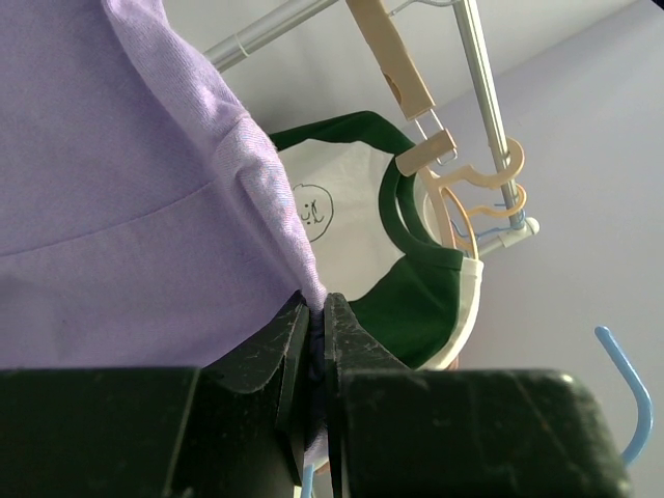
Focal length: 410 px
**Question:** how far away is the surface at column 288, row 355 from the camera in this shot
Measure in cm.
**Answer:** about 8.6 centimeters

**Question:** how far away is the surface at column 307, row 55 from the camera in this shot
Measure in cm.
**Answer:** about 64.3 centimeters

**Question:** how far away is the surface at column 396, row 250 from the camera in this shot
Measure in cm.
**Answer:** about 52.6 centimeters

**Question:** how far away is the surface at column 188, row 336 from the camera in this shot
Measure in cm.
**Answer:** about 16.6 centimeters

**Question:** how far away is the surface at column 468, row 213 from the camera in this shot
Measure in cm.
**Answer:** about 61.8 centimeters

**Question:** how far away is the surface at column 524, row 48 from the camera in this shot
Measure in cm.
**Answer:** about 77.8 centimeters

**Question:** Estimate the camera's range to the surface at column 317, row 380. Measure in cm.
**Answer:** about 11.3 centimeters

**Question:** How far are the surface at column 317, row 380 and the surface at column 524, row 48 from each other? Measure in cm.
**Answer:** about 87.7 centimeters

